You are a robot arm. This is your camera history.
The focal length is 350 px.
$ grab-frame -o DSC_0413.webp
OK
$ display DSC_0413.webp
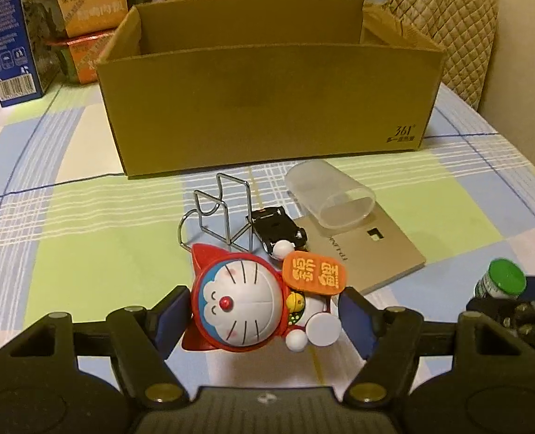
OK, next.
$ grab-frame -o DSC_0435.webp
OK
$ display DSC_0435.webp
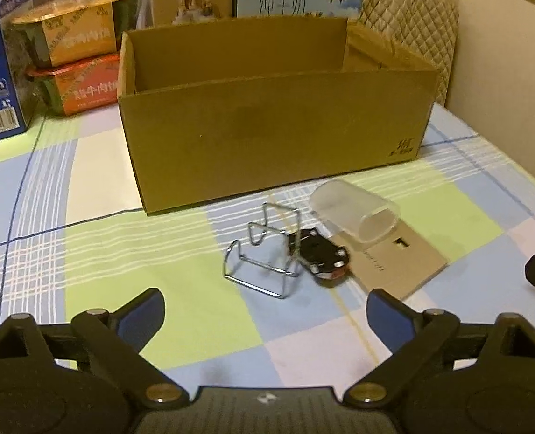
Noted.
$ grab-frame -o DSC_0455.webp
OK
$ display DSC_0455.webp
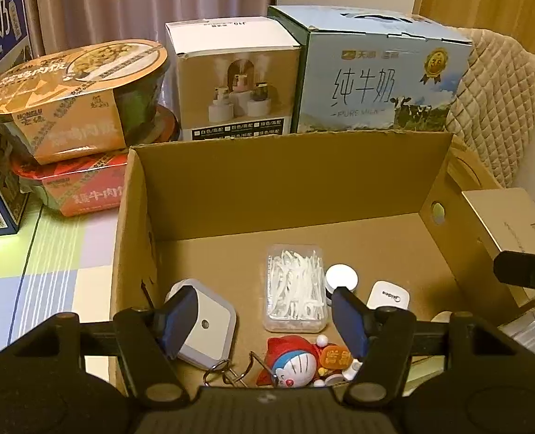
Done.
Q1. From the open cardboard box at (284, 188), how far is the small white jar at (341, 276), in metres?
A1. 0.102

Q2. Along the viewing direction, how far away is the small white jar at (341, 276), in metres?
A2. 0.317

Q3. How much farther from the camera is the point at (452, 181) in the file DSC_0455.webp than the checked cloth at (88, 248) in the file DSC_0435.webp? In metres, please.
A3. 0.051

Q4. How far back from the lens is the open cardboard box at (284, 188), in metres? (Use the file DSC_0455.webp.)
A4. 0.343

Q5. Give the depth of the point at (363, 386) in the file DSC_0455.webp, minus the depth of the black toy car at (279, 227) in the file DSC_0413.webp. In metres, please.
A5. -0.210

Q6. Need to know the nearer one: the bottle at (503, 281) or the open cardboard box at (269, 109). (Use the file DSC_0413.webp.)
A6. bottle

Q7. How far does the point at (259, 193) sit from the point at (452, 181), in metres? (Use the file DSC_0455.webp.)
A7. 0.215

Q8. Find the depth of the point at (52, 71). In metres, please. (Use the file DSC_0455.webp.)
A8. 0.282

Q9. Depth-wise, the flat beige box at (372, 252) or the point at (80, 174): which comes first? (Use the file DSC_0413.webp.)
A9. flat beige box at (372, 252)

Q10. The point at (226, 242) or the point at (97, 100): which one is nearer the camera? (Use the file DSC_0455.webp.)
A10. point at (97, 100)

